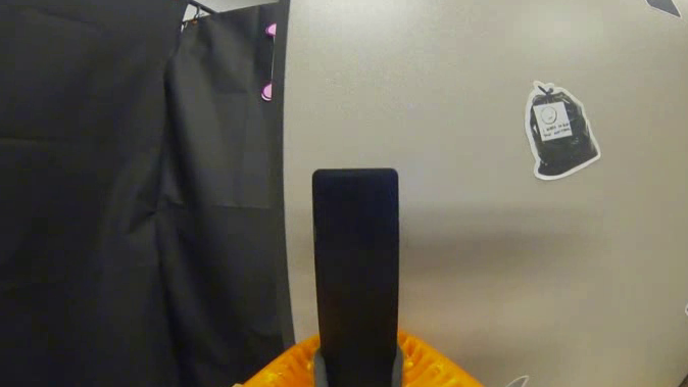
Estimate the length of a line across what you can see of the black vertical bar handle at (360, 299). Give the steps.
Actual size ≈ 3.1 cm
Edges: (318, 301), (398, 299)
Apparent size = √((398 - 318)² + (301 - 299)²) = 80 px
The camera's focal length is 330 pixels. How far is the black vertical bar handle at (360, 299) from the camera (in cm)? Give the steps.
Distance = focal length × actual size / apparent size = 330 × 3.1 / 80 = 12.8 cm
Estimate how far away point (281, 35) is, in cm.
16.4
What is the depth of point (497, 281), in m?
0.158
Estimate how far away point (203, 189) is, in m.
0.810
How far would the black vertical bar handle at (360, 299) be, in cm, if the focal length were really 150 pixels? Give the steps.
Distance = focal length × actual size / apparent size = 150 × 3.1 / 80 = 5.8 cm
